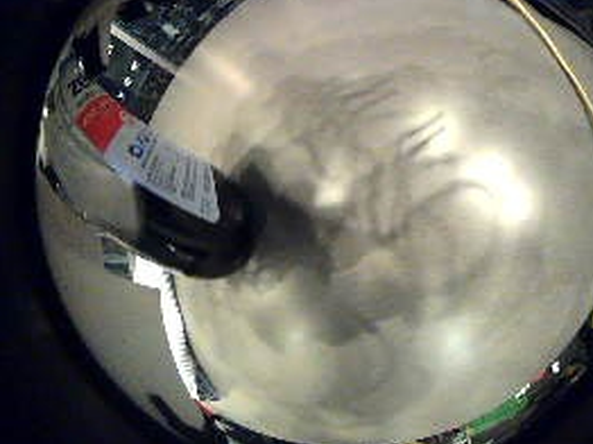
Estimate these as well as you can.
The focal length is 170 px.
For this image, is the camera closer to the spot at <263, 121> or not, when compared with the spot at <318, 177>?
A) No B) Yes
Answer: A
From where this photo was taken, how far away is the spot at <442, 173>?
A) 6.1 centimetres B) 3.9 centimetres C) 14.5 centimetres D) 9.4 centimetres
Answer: A
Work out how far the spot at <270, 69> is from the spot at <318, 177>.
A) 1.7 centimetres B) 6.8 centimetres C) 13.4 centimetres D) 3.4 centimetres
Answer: C
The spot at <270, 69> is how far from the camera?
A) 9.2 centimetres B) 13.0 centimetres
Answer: B
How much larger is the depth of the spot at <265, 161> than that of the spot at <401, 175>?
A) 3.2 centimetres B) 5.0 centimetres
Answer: B
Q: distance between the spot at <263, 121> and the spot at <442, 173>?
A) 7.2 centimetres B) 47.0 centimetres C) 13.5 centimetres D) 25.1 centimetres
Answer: C
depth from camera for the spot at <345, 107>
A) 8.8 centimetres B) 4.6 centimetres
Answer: A
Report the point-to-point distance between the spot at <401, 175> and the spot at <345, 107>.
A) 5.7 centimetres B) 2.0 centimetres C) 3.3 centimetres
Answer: A
